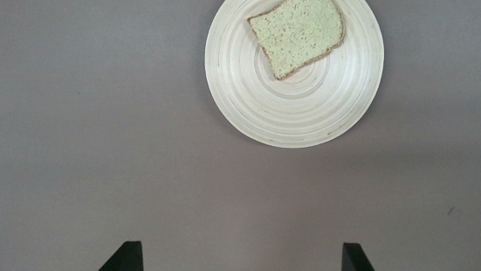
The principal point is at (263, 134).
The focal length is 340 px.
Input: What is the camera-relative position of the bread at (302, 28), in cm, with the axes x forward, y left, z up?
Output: (56.6, -6.5, 17.8)
